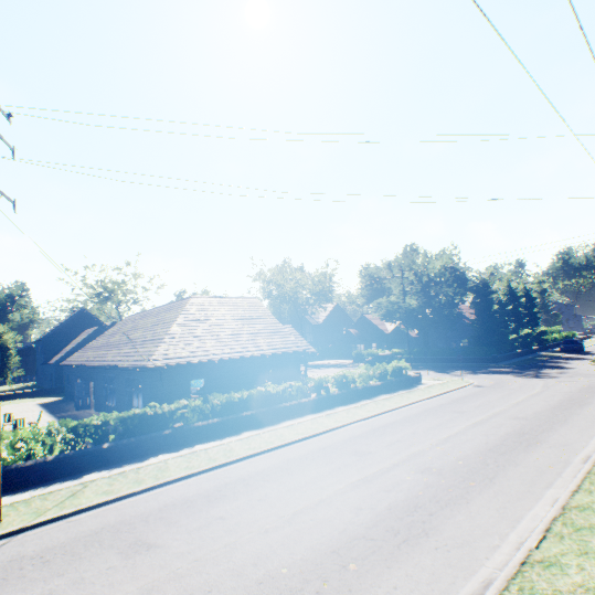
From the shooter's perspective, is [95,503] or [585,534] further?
[95,503]

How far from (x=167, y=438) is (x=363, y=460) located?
811 centimetres

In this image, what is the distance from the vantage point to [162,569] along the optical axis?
650cm

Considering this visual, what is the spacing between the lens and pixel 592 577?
5757mm

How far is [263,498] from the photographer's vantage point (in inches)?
369

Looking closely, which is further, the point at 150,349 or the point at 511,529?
the point at 150,349

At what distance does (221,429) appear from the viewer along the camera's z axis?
1599cm

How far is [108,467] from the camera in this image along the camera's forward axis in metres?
12.3

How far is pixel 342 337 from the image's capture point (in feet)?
214

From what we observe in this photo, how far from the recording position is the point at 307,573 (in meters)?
6.23

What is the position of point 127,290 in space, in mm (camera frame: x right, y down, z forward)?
(-34374, -980, 69439)

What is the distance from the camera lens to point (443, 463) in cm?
1131

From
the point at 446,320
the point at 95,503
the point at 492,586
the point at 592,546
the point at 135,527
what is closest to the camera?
the point at 492,586

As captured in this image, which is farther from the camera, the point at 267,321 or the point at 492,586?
the point at 267,321

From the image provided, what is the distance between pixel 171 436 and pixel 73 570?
7901 millimetres

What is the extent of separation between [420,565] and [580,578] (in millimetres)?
2433

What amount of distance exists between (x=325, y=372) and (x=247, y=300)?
1832 centimetres

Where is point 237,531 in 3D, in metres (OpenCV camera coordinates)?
(-1.38, 5.41, 7.75)

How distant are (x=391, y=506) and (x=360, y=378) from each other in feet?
56.6

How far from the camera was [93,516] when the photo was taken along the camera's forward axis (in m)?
8.83

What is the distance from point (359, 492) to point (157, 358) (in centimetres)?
1229

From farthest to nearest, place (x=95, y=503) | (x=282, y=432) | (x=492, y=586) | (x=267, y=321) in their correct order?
(x=267, y=321) > (x=282, y=432) > (x=95, y=503) > (x=492, y=586)

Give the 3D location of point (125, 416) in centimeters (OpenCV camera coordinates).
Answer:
(-712, 498, 1392)
